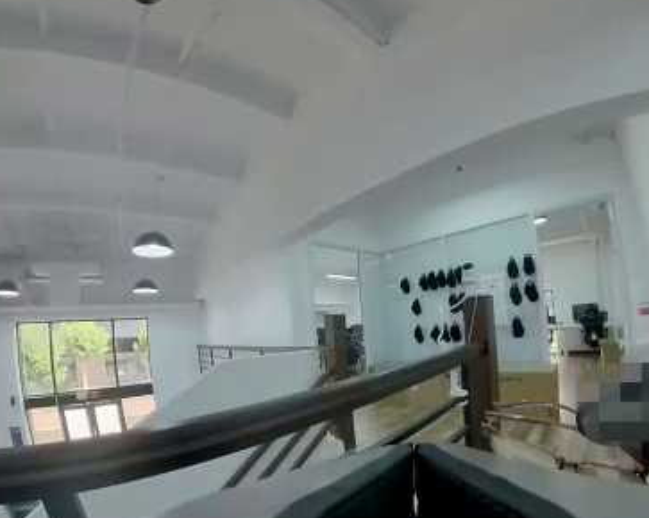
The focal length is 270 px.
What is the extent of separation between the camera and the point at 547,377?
1.81 m

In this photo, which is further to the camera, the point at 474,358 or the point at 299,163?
the point at 299,163

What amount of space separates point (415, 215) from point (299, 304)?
210.7 cm

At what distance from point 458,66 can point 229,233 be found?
382.6cm

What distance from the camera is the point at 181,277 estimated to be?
6.20 meters

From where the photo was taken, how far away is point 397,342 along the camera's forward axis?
12.580ft

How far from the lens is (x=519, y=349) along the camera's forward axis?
2415mm

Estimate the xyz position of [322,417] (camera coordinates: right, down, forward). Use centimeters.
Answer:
(-2.1, 36.9, 57.9)

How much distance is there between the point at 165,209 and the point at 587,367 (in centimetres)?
774.3

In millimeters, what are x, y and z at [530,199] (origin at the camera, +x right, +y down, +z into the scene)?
(2313, -820, 2575)

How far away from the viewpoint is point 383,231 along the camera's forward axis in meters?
4.36

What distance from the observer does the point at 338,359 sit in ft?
7.34

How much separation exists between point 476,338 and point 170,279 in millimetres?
6415

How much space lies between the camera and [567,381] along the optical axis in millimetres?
2609

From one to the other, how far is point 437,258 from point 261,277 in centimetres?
245.9

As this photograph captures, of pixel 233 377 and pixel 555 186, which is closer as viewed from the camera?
pixel 233 377

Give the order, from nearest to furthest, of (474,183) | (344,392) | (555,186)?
(344,392) → (555,186) → (474,183)

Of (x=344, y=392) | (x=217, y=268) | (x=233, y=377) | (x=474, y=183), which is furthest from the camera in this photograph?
(x=217, y=268)

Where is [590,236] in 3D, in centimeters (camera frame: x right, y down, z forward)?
(546.9, -78.4, 398.4)

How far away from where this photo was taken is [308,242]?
370.6 centimetres

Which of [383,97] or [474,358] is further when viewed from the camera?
[383,97]

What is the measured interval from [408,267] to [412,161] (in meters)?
2.45

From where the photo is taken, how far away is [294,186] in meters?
2.88
